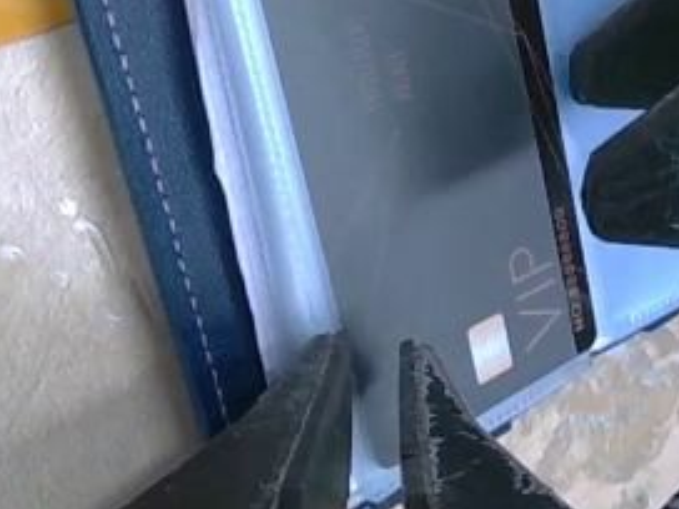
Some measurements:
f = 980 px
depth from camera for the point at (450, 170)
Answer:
The depth is 0.161 m.
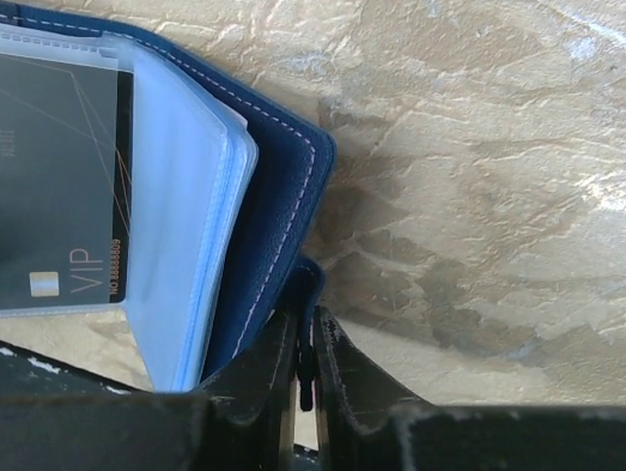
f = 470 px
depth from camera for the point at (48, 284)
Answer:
The depth is 0.151 m.
